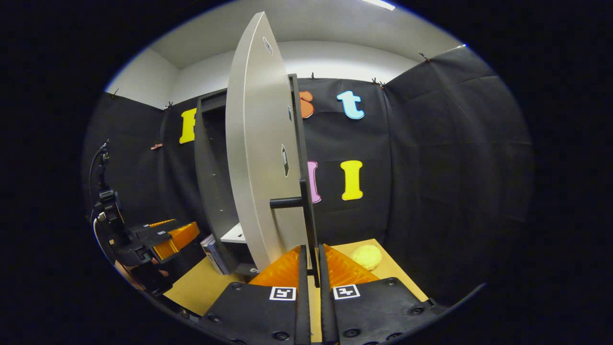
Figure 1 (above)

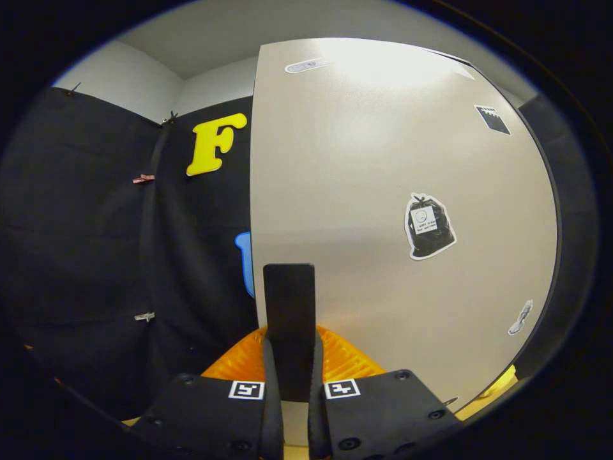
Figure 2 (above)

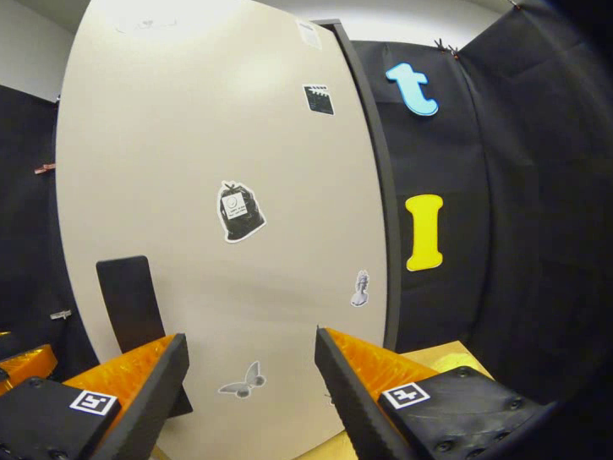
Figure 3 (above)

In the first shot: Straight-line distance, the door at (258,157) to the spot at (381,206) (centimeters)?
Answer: Approximately 123.8 cm
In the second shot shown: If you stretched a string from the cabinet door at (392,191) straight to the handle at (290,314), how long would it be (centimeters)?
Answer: Approximately 13.2 cm
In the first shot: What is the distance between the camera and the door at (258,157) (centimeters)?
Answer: Approximately 13.8 cm
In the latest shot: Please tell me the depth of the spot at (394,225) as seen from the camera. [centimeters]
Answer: Approximately 38.3 cm
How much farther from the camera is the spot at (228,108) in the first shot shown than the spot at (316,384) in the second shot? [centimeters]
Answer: 4.4 cm
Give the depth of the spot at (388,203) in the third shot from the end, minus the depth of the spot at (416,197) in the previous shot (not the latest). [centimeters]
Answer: 98.8 cm
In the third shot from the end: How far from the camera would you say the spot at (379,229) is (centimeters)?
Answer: Approximately 115.7 cm
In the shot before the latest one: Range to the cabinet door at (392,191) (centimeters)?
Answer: Approximately 15.8 cm
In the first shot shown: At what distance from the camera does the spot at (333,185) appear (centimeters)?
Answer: Approximately 110.7 cm
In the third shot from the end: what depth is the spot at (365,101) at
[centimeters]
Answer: Approximately 109.0 cm
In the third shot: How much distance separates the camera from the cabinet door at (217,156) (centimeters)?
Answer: Approximately 19.6 cm
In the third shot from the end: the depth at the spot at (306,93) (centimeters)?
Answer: Approximately 101.7 cm
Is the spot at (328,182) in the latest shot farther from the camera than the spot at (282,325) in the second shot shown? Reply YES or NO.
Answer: YES
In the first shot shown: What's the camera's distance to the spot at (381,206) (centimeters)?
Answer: Approximately 114.4 cm
